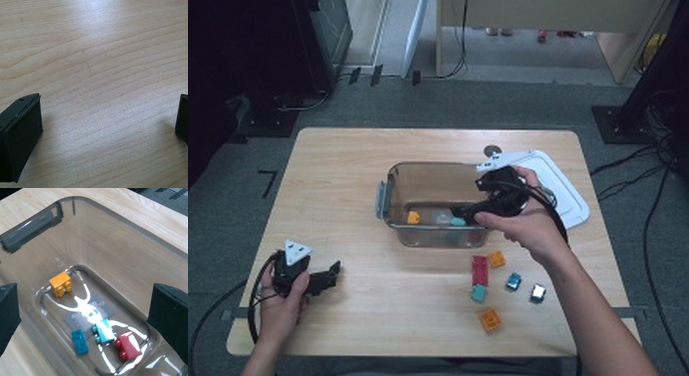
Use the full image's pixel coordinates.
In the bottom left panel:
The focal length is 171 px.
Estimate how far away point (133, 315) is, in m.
0.27
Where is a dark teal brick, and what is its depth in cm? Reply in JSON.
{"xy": [80, 341], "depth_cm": 23.8}
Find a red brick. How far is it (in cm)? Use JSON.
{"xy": [127, 345], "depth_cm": 22.0}
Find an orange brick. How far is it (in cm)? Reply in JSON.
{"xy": [61, 283], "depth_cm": 27.4}
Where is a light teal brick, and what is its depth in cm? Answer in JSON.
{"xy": [103, 331], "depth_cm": 24.5}
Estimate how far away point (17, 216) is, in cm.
43.2
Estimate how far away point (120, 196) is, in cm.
43.2
